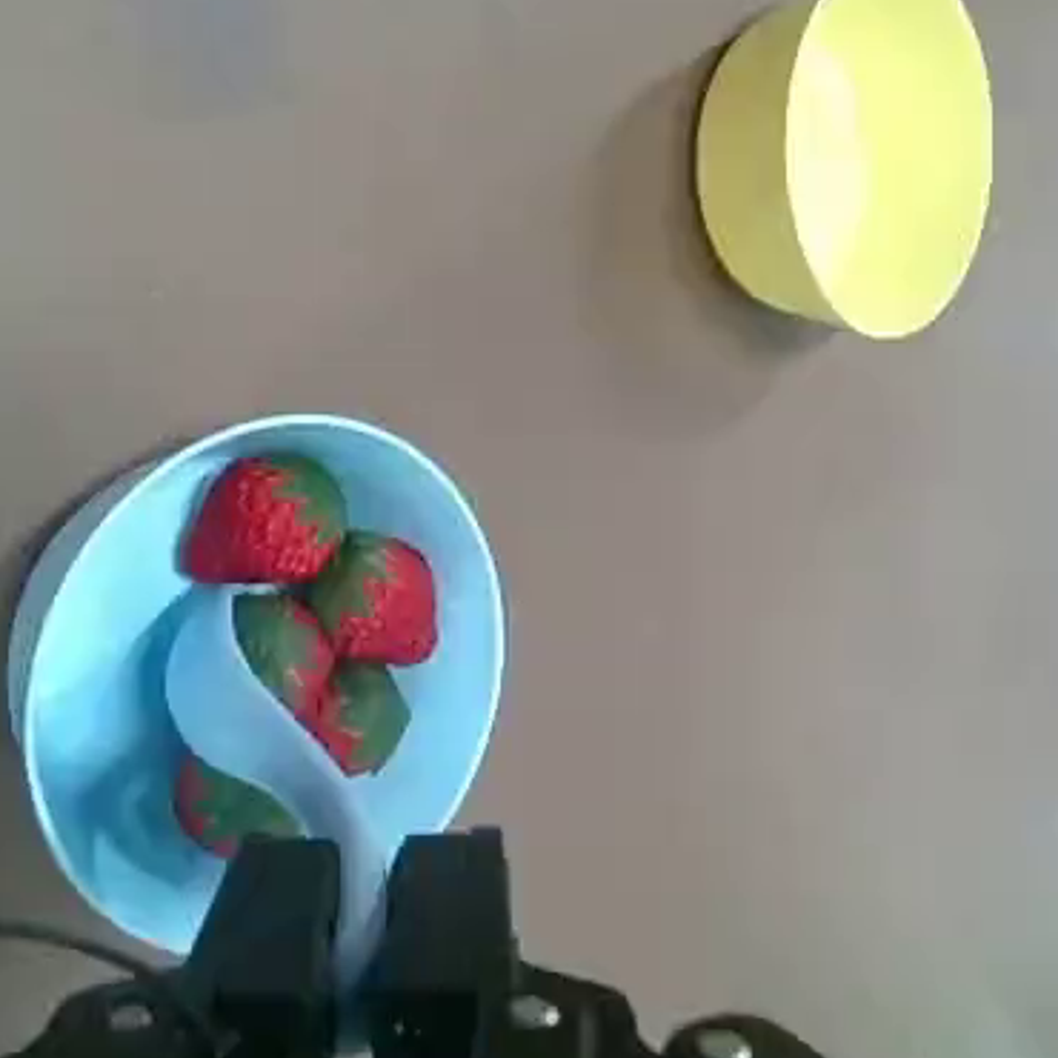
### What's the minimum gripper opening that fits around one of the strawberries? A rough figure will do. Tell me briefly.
Best guess: 35 millimetres.

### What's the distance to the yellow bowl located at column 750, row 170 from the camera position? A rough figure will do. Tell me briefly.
Around 338 millimetres.

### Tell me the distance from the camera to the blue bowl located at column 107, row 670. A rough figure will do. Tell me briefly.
It's about 254 millimetres away.

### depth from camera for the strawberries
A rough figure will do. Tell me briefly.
The depth is 243 millimetres.

